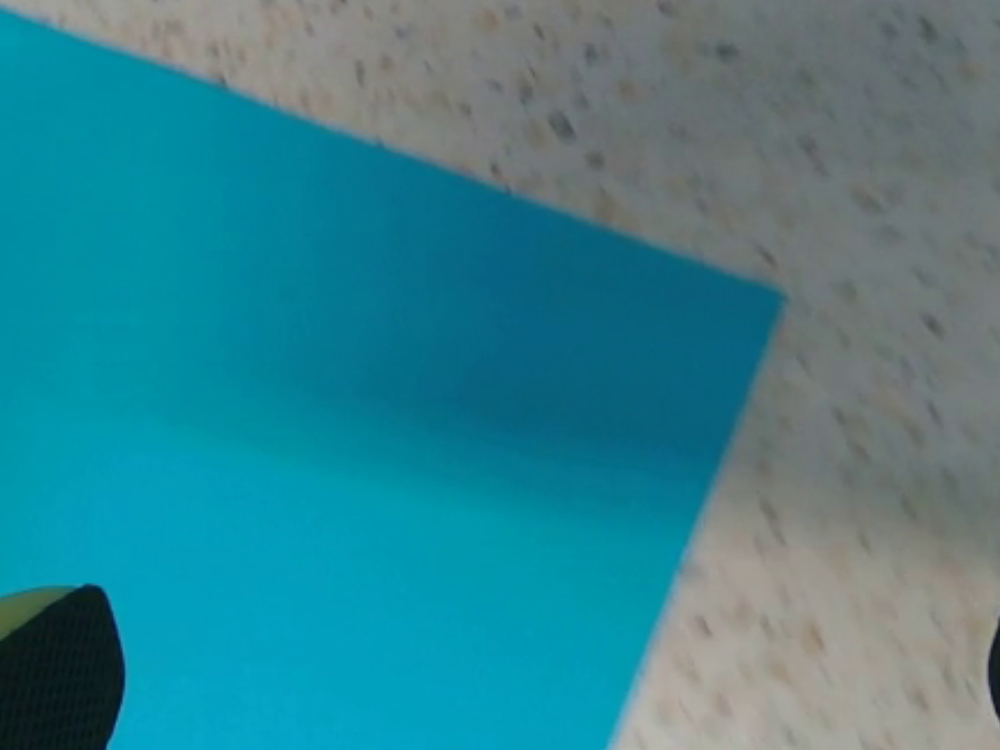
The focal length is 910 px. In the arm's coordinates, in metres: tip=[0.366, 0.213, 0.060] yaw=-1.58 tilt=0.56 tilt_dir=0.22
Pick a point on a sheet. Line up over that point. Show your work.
Sheet: at (211, 498)
Where the gripper would land: (597, 543)
Gap right in the picture: about -0.066 m
Gap up in the picture: about 0.006 m
Picture right, in the arm's axes = (cos(yaw), sin(yaw)) = (cos(-1.58), sin(-1.58)) = (-0.009, -1.000)
Picture up, in the arm's axes = (-sin(yaw), cos(yaw)) = (1.000, -0.009)
Move = gap right * picture right + gap up * picture up = -0.066 * (-0.009, -1.000) + 0.006 * (1.000, -0.009) = (0.007, 0.066) m
Goal = tip + move = (0.366, 0.213) + (0.007, 0.066) = (0.373, 0.279) m
Length of the move = sqrt(0.007^2 + 0.066^2) = 0.066 m
Already lined up (within 0.02 m)? 0.066 >= 0.02, so no
